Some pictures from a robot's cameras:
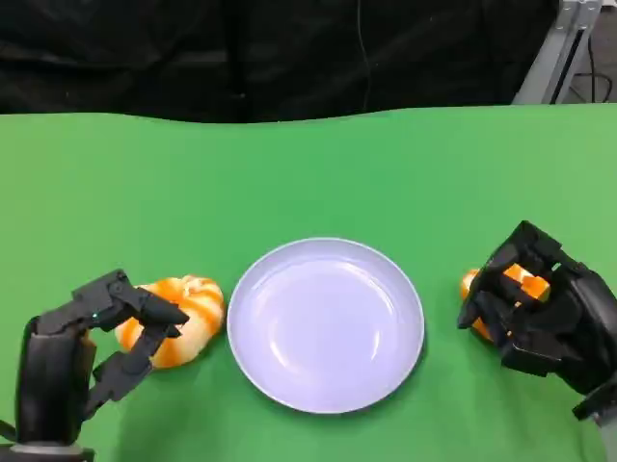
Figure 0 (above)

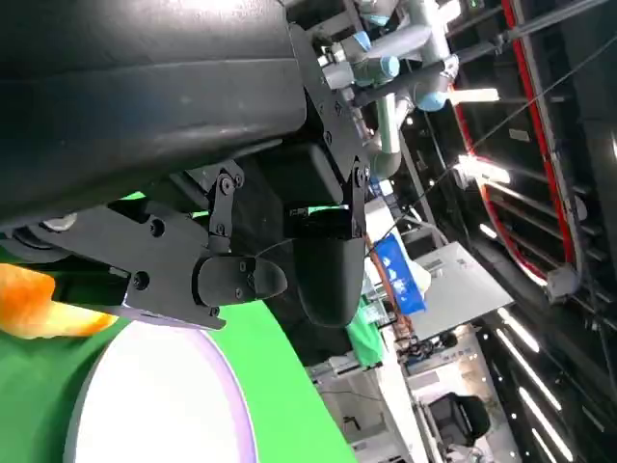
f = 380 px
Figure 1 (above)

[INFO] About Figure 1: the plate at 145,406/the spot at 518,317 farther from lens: the spot at 518,317
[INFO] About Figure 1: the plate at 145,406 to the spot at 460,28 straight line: 621 centimetres
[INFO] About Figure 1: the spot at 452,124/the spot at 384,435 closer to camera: the spot at 384,435
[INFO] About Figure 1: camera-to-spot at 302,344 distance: 104 centimetres
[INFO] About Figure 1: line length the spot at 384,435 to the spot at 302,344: 47 centimetres
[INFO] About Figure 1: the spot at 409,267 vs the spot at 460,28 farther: the spot at 460,28
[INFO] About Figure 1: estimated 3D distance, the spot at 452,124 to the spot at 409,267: 546 centimetres
